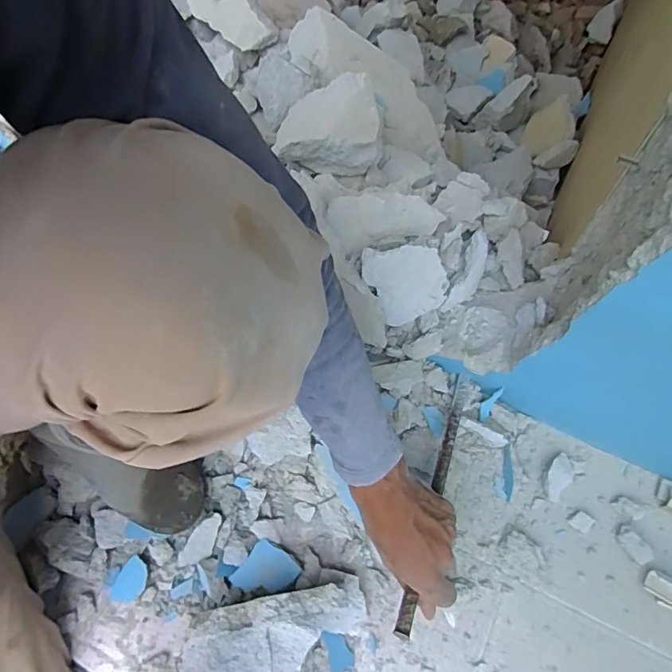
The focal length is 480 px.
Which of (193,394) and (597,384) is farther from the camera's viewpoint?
(597,384)

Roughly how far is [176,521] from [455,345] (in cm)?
38.9

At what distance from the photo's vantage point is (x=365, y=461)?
439mm

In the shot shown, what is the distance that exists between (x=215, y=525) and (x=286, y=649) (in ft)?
0.530

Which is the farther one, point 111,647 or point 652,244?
point 111,647

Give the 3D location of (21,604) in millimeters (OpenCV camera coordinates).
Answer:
(-316, 270, 483)

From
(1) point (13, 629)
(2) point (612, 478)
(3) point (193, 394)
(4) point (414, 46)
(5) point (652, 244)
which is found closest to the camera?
(3) point (193, 394)

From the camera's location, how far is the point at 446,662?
0.534 meters

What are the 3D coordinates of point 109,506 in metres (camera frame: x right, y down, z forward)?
(-0.272, 0.205, 0.576)

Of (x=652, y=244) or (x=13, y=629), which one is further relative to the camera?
(x=13, y=629)

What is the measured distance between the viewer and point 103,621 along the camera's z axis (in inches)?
22.14

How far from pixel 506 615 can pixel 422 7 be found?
6.486 ft

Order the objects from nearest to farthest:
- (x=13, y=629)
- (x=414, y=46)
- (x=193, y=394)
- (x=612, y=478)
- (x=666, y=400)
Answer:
(x=193, y=394)
(x=13, y=629)
(x=666, y=400)
(x=612, y=478)
(x=414, y=46)

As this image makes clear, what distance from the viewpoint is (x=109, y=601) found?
0.568 m

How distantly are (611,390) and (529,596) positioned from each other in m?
0.261

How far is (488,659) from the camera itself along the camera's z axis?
0.535 meters

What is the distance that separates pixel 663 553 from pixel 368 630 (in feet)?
1.202

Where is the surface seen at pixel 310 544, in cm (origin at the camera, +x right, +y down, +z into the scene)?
(-3.2, 25.5, 58.9)

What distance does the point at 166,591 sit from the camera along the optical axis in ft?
1.862

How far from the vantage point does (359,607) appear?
542 mm

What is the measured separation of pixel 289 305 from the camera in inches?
7.66

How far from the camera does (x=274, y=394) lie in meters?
0.221

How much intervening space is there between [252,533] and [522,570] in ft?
1.064
